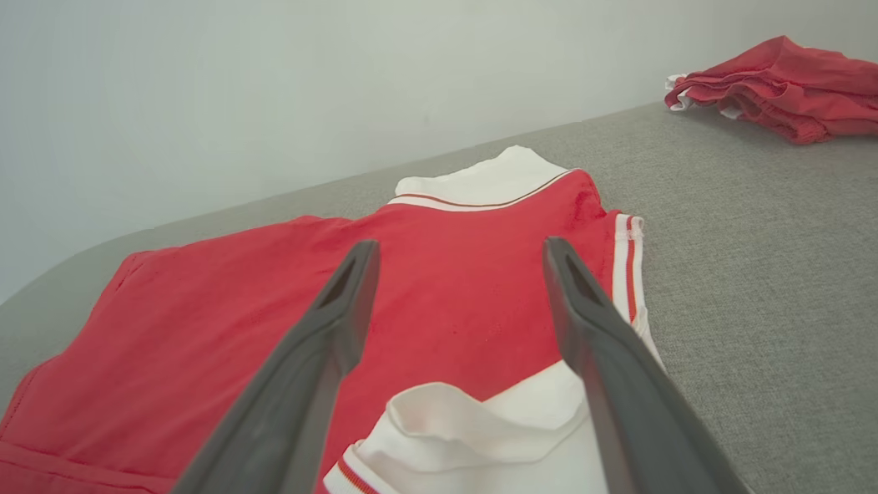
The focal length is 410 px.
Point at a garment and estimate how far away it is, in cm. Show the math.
Pixel: (818, 94)
Endpoints: (826, 139), (848, 59)
Size in the image = sqrt((848 - 826)^2 + (139 - 59)^2) = 83 px
Real size ≈ 5.4 cm
Depth = focal length * real size / size in the image = 410 * 5.4 / 83 = 26.7 cm
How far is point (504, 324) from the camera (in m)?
0.219
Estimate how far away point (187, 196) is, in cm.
70.9
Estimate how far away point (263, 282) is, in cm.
30.6
